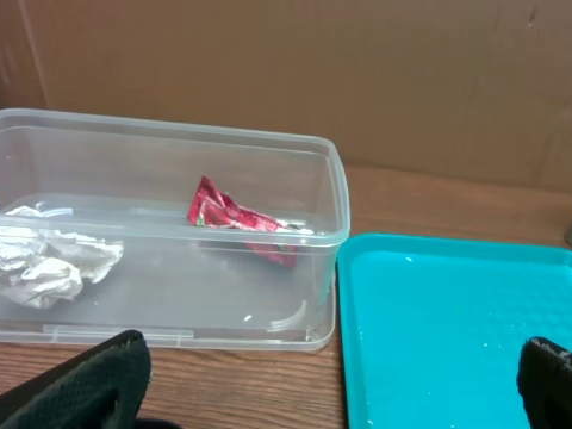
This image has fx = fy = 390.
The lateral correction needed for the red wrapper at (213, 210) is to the left.
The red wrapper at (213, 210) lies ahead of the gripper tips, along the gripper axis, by 28.2 cm.
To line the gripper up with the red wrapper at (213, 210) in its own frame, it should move 12.3 cm to the left and 9.5 cm down.
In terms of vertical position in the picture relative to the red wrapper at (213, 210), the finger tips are further down.
